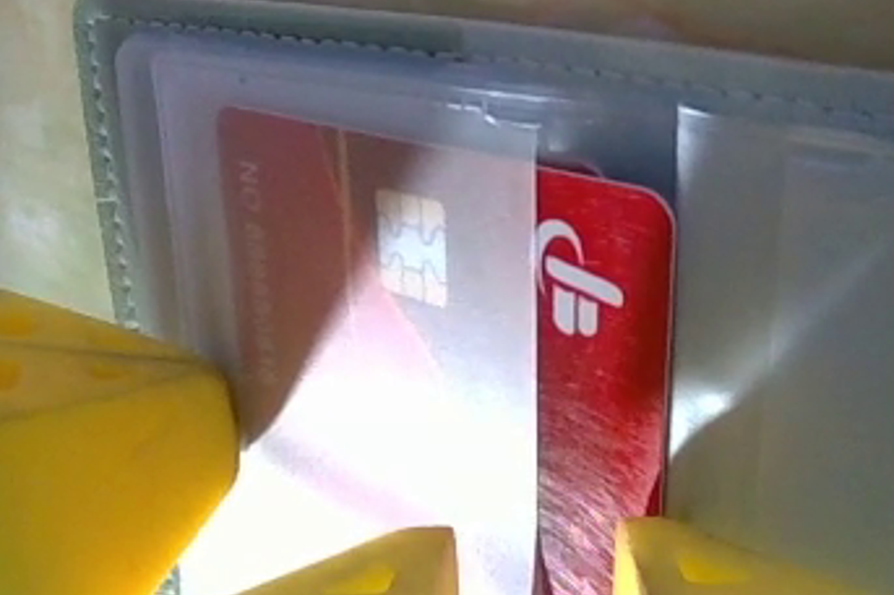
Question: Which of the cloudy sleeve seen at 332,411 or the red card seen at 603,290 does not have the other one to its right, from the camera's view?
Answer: the red card

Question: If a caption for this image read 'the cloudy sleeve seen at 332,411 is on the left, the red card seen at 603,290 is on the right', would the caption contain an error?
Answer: no

